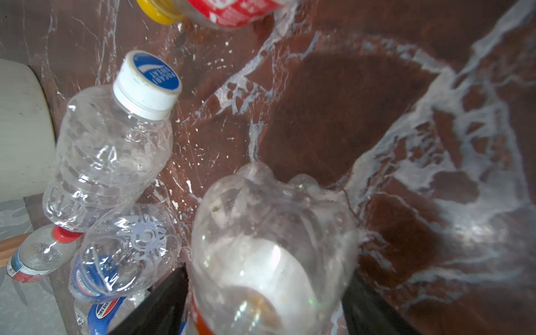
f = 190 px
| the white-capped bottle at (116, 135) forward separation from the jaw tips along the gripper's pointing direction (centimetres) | 4.8 |
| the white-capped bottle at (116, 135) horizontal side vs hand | left |
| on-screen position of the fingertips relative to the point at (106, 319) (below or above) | above |
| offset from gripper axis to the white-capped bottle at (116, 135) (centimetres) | left by 8.4 / up by 5.4 |
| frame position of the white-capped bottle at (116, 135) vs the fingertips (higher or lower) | higher |
